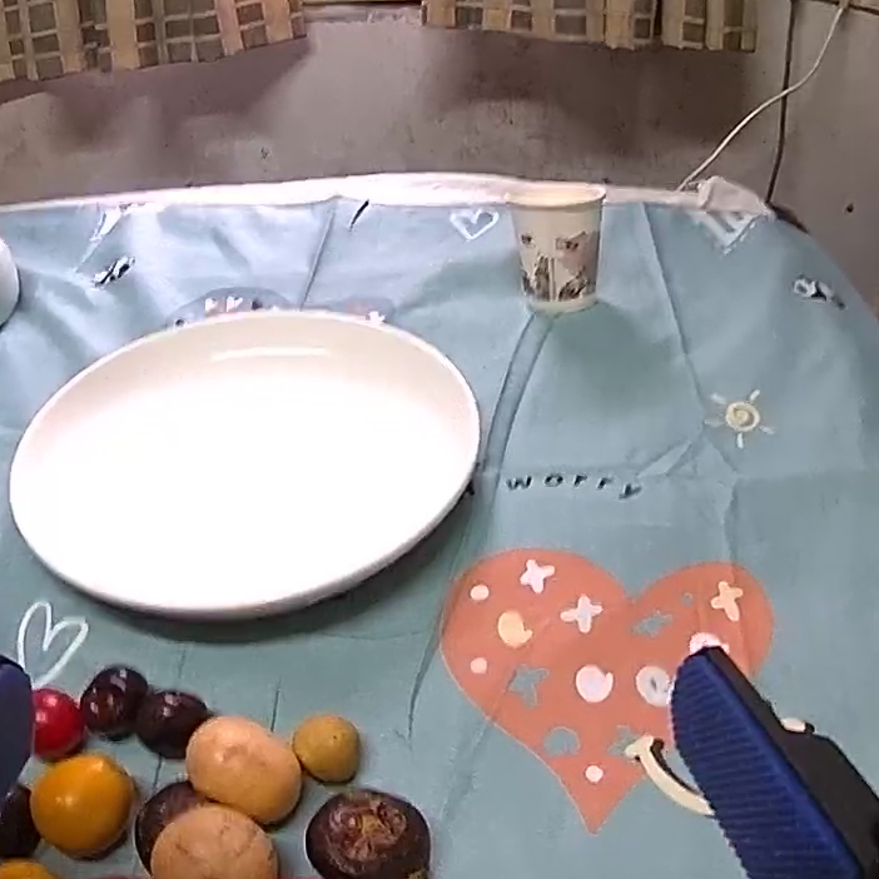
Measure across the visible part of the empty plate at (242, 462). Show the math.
Actual span ~ 24.9 cm
Edges: (11, 511), (479, 418)
Apparent span = sqrt((479 - 11)**2 + (511 - 418)**2) = 477 px
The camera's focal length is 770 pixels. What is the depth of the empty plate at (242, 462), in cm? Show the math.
Depth = focal length * actual span / apparent span = 770 * 24.9 / 477 = 40.2 cm
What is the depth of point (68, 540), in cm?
37.6
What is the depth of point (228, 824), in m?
0.226
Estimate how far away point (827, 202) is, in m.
1.072
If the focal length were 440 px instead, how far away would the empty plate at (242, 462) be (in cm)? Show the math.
Depth = focal length * actual span / apparent span = 440 * 24.9 / 477 = 23.0 cm
